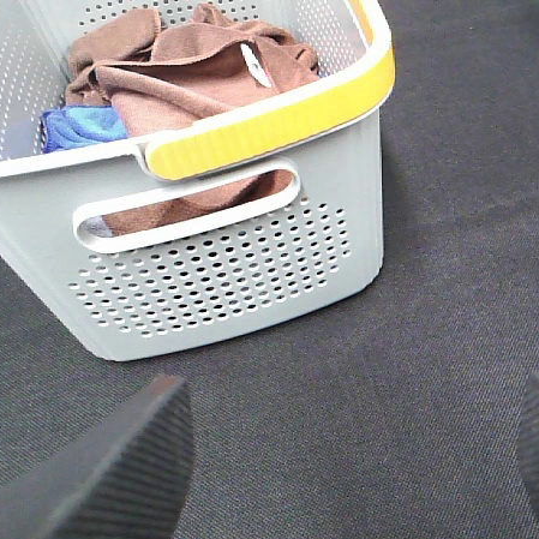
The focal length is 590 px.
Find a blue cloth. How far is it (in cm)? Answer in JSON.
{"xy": [87, 124], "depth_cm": 48.4}
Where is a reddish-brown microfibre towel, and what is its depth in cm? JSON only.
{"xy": [190, 61], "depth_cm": 50.3}
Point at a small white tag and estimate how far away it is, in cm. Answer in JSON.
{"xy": [257, 63], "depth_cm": 51.4}
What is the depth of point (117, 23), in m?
0.573
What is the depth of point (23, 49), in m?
0.499
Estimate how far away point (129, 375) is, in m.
0.419
